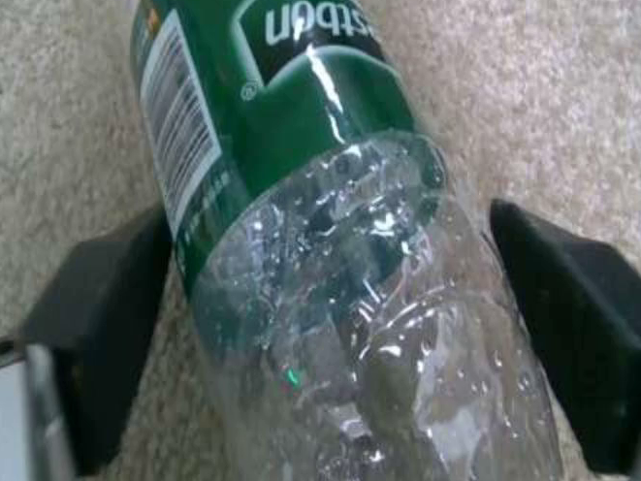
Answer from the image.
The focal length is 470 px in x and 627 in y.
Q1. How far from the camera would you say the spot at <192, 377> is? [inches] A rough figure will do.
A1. It's about 5 inches away.

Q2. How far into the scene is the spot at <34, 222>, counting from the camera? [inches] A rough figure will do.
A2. Estimated at 5 inches.

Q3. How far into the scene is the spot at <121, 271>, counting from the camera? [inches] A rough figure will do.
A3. It's about 4 inches away.

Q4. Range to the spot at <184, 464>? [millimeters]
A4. Its depth is about 122 millimeters.

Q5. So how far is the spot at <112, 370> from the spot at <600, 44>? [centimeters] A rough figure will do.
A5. About 22 centimeters apart.

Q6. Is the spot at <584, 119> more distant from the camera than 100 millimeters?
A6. Yes.

